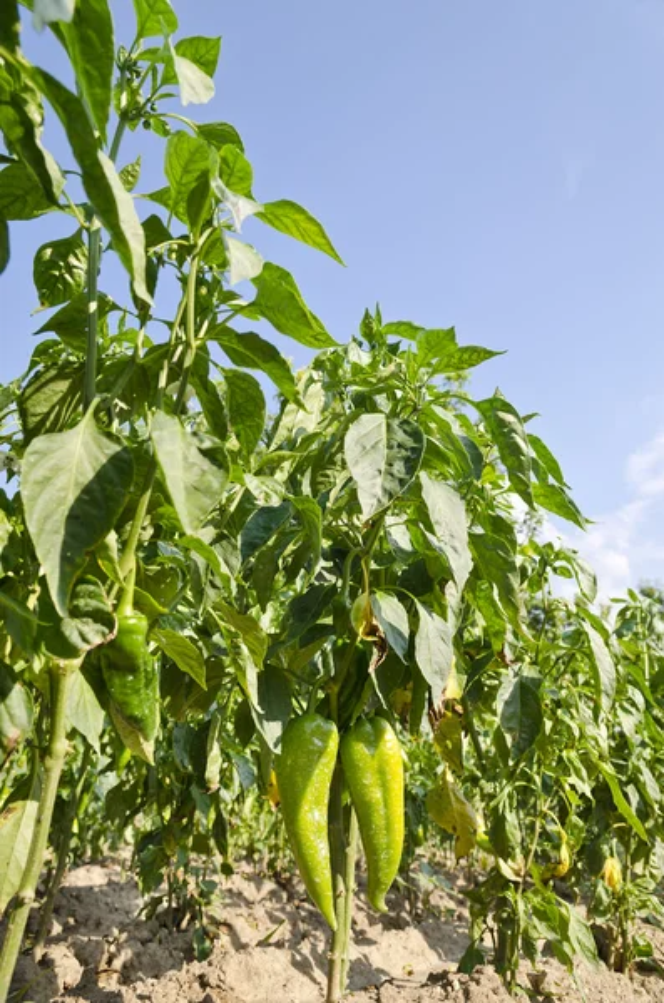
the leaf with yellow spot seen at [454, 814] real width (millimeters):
32
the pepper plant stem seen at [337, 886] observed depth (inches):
27.2
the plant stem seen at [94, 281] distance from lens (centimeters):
57.2
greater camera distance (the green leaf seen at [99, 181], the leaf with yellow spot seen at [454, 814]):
leaf with yellow spot
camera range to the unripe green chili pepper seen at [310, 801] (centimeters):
62.4
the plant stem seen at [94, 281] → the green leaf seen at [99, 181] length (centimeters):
10.6
